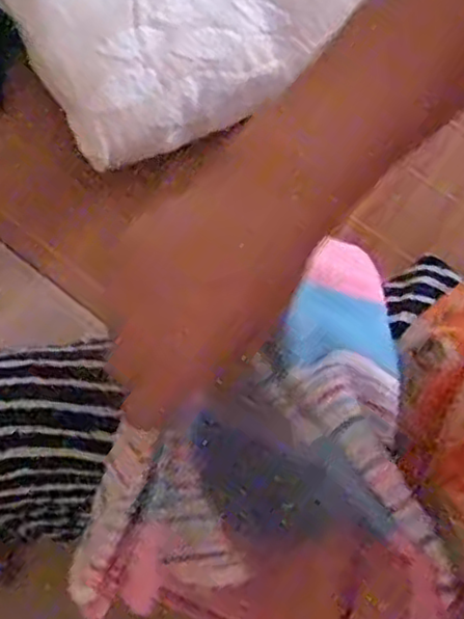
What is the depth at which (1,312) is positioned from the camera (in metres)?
0.552

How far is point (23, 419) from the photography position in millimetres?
456

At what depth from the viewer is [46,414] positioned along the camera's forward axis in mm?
455

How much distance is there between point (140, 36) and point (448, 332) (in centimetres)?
30.1

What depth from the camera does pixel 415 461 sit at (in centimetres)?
34.2

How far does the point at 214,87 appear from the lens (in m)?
0.517

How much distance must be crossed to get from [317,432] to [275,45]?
0.323m

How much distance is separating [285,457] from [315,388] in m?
0.037

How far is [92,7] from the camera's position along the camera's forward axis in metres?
0.507

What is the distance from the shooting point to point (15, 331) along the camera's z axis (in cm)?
55.4

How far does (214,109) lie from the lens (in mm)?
527

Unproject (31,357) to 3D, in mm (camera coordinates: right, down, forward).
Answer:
(-139, 33, 480)

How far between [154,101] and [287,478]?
0.298 meters

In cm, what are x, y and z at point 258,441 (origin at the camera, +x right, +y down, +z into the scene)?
(1.1, 6.0, 33.6)

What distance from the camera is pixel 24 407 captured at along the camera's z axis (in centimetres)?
45.8

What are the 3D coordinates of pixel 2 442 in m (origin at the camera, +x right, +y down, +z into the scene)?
(-0.150, 0.086, 0.458)

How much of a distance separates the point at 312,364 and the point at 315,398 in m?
0.019
